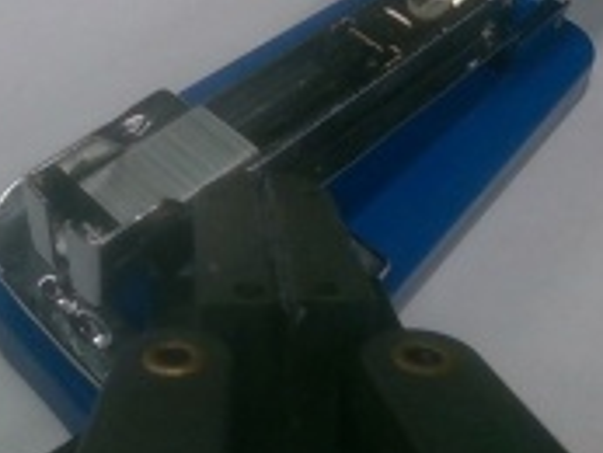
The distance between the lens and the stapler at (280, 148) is 0.098 meters.
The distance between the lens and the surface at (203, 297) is 0.075 meters.
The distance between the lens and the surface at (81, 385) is 0.092 meters.
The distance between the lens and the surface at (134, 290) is 0.088 meters.
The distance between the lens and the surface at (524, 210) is 0.154 meters.
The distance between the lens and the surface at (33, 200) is 0.094 meters.
